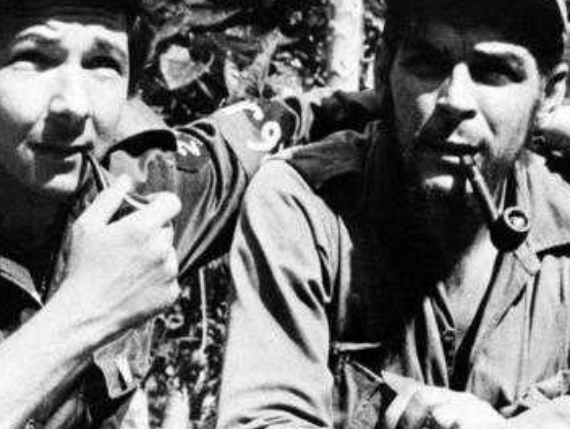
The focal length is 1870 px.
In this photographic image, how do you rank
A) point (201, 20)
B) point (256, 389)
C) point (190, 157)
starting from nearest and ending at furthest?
point (256, 389)
point (190, 157)
point (201, 20)

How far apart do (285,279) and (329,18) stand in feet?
6.91

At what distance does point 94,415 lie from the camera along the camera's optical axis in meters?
3.58

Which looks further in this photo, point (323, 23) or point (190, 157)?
point (323, 23)

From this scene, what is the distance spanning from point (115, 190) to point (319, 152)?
0.48 meters

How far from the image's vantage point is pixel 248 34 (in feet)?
18.5

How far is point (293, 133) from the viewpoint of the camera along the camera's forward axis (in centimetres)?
406

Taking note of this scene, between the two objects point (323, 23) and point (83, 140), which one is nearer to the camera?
point (83, 140)

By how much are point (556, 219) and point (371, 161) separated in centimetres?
38

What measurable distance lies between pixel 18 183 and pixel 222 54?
6.51 feet

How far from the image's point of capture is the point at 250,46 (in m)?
5.51

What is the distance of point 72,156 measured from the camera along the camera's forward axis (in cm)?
347

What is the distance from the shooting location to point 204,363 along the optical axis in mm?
6330

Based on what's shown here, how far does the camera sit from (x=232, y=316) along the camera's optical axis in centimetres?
343

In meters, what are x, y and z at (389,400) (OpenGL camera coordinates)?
(0.19, -0.34, -3.44)

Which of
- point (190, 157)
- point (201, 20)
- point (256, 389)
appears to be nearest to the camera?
point (256, 389)

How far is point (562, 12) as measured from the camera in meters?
3.51

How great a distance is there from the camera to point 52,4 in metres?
3.50

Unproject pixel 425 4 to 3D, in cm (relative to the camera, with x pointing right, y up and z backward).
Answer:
(26, 39, -350)

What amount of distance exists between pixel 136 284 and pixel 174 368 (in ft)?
11.4

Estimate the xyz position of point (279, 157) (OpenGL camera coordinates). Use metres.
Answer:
(-0.01, 0.11, -3.65)

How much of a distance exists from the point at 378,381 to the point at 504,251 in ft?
1.16

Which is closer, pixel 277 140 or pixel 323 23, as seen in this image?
pixel 277 140
